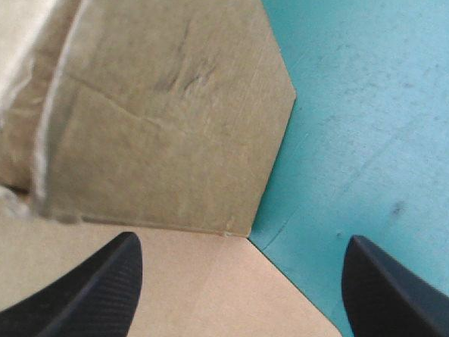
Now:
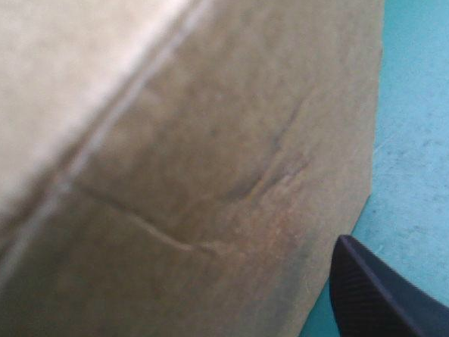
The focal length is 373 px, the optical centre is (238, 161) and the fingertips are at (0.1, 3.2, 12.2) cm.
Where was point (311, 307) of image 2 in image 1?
[262, 190]
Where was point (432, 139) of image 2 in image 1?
[343, 43]
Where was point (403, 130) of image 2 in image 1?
[321, 38]
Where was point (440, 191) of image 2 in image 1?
[349, 86]
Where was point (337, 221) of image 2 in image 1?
[264, 118]
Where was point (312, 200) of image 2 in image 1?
[231, 98]
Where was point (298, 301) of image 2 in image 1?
[246, 181]
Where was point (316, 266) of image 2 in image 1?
[254, 154]
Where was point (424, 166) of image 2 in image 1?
[337, 67]
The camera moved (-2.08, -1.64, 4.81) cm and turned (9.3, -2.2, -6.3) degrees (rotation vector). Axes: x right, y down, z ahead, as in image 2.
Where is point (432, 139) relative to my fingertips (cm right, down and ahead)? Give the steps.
Same point in image 1: (343, 43)
Lens distortion: small
Corrected for the turn = (343, 43) rotated by (-9.3, 2.2, 6.3) degrees = (364, 118)
Disparity in x = 364 - 432 = -68 px
Pixels from centre = 364 - 238 = 126 px
Depth = (focal length * move right - pixels from centre * move ahead) / disparity = (373 * (-2.08) - 126 * 4.81) / (-68) = (-775.84 - 606.06) / (-68) = -1381.9 / (-68) = 20.3 cm
Right of the camera = (x - centre x) * depth / focal length = (432 - 238) * 20.3 / 373 = 10.6 cm
Down from the camera = (y - centre y) * depth / focal length = (139 - 161) * 20.3 / 373 = -1.2 cm
From the fingertips = (right, down, depth) - fingertips = (10.6, -1.2, 20.3) - (0.1, 3.2, 12.2) = (10.5, -4.4, 8.1) cm
Between the fingers? no
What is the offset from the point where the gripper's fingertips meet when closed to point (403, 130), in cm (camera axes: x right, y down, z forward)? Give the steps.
Same point in image 1: (321, 38)
Lens distortion: small
Corrected for the turn = (321, 38) rotated by (-9.3, 2.2, 6.3) degrees = (342, 111)
Disparity in x = 342 - 403 = -61 px
Pixels from centre = 342 - 238 = 104 px
Depth = (focal length * move right - pixels from centre * move ahead) / disparity = (373 * (-2.08) - 104 * 4.81) / (-61) = (-775.84 - 500.24) / (-61) = -1276.08 / (-61) = 20.9 cm
Right of the camera = (x - centre x) * depth / focal length = (403 - 238) * 20.9 / 373 = 9.2 cm
Down from the camera = (y - centre y) * depth / focal length = (130 - 161) * 20.9 / 373 = -1.7 cm
From the fingertips = (right, down, depth) - fingertips = (9.2, -1.7, 20.9) - (0.1, 3.2, 12.2) = (9.1, -4.9, 8.7) cm
Between the fingers? no
